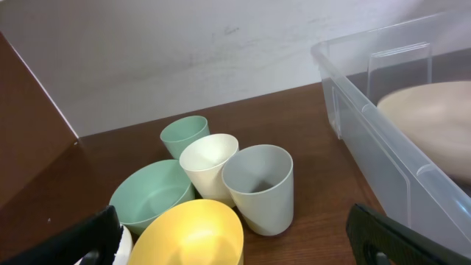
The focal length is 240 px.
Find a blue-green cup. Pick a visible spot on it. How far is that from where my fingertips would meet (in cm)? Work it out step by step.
Where the fingertips would meet: pixel (234, 217), depth ≈ 9.5 cm
Blue-green cup: pixel (188, 129), depth ≈ 41.0 cm
Ahead = object depth − fingertip depth = 41.0 − 9.5 = 31.5 cm
Right of the fingertips ≈ -8.1 cm
Down from the fingertips ≈ -4.0 cm
Total distance = √(ahead² + right² + down²) = √(31.5² + (-8.1)² + (-4.0)²) = 32.8 cm
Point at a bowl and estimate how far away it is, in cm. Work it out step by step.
Location: (193, 236)
Opposite edges: (144, 232), (242, 232)
Apparent span = 242 − 144 = 98 px
Physical span ≈ 10.8 cm
Depth = focal length × physical span / apparent span = 240 × 10.8 / 98 = 26.4 cm
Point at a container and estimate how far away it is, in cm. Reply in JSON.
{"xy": [411, 54], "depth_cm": 39.2}
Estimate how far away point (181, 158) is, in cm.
30.1
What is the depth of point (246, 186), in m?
0.293
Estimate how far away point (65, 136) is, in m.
0.672
